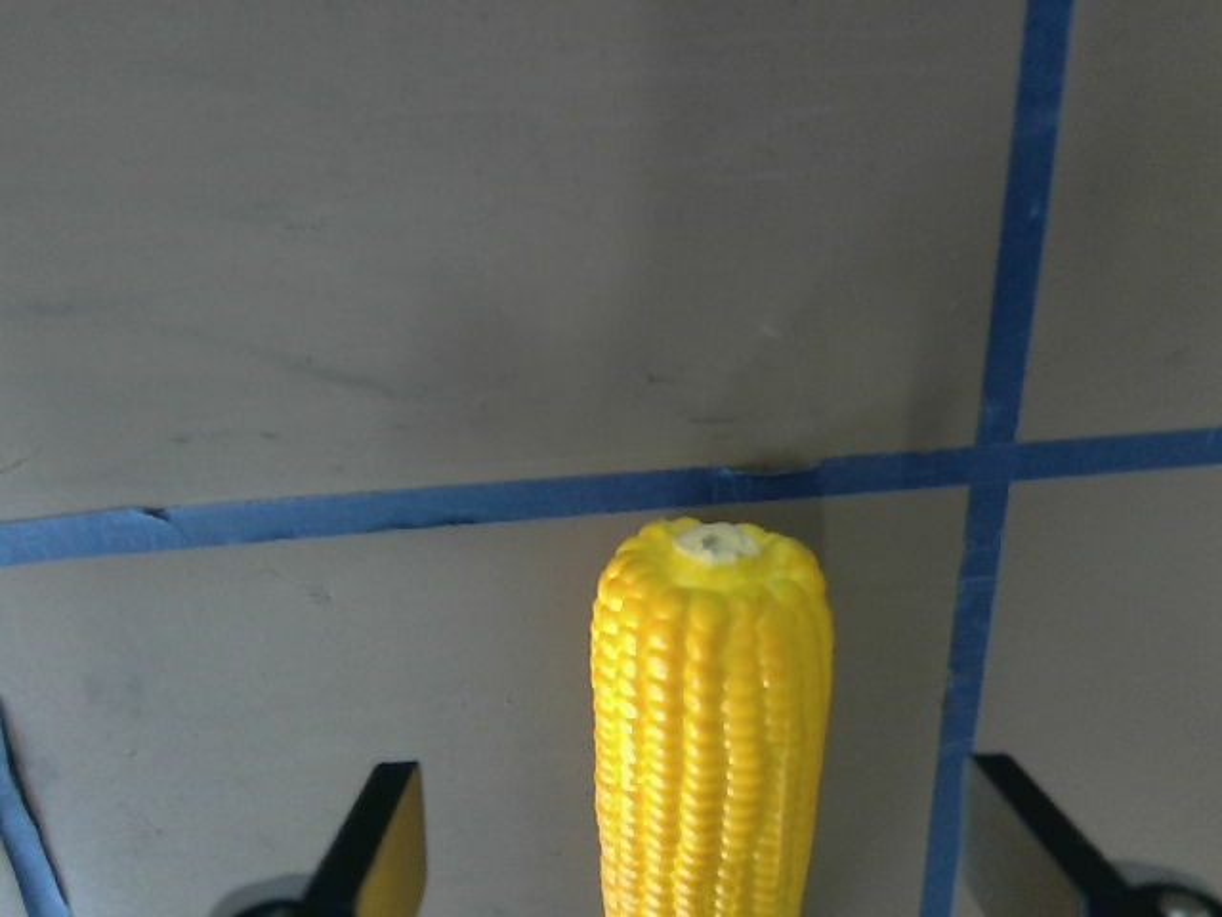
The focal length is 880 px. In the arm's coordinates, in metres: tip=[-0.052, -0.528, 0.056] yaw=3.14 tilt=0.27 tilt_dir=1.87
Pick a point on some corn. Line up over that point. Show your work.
Corn: at (711, 726)
Spot straight below the gripper: (674, 734)
Gap right in the image ≈ 0.007 m
Gap up in the image ≈ 0.003 m
Image right, in the arm's axes = (cos(yaw), sin(yaw)) = (cos(3.14), sin(3.14)) = (-1.000, 0.002)
Image up, in the arm's axes = (-sin(yaw), cos(yaw)) = (-0.002, -1.000)
Move = gap right × image right + gap up × image up = 0.007 × (-1.000, 0.002) + 0.003 × (-0.002, -1.000) = (-0.007, -0.003) m
New position = tip + move = (-0.052, -0.528) + (-0.007, -0.003) = (-0.059, -0.531) m
Distance to move = √((-0.007)² + (-0.003)²) = 0.008 m
Lined up before the move (within 0.02 m)? 0.008 < 0.02, so yes
